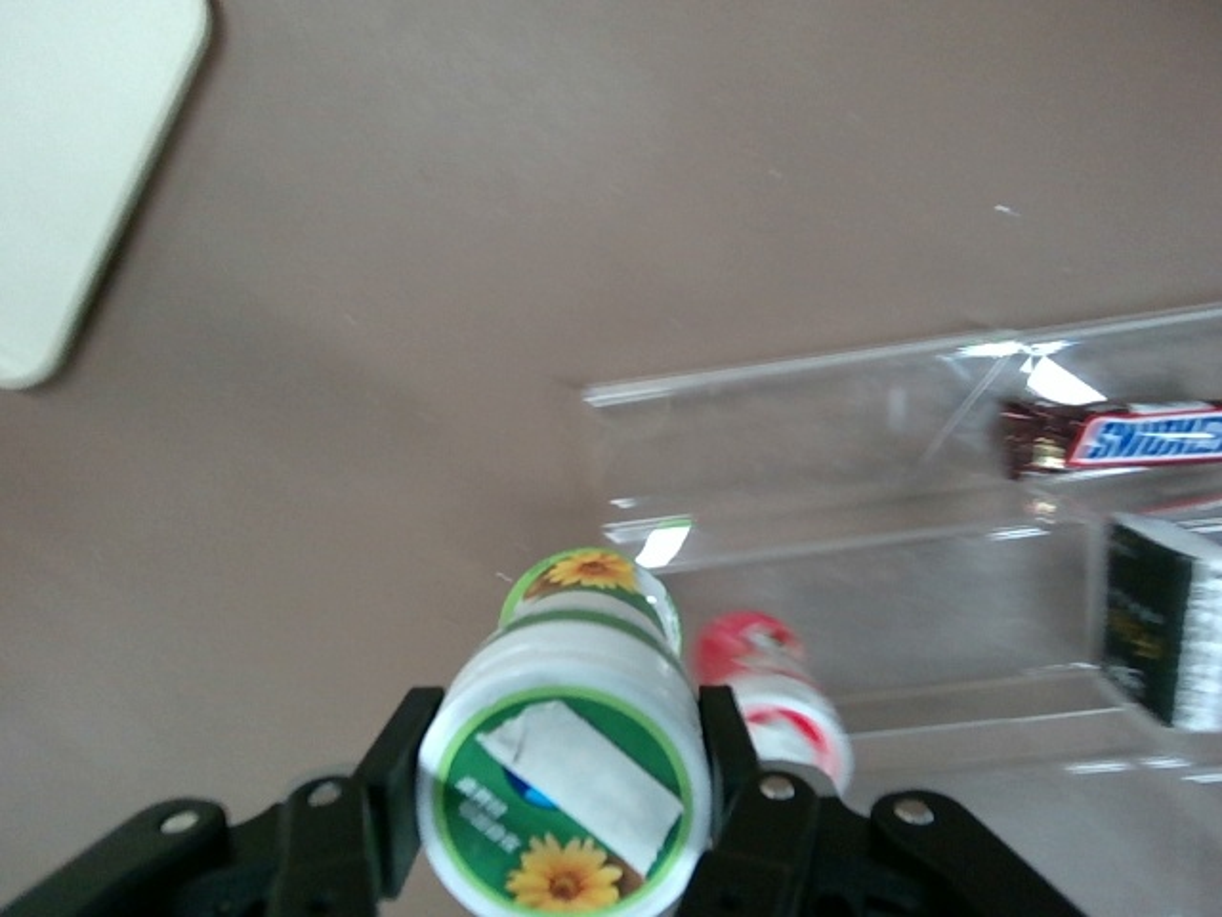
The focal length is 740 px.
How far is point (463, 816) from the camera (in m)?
0.131
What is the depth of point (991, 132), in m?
0.385
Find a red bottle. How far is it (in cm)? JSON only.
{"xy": [774, 698], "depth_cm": 26.8}
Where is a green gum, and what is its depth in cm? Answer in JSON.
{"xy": [558, 767], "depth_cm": 12.9}
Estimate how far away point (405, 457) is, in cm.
43.6
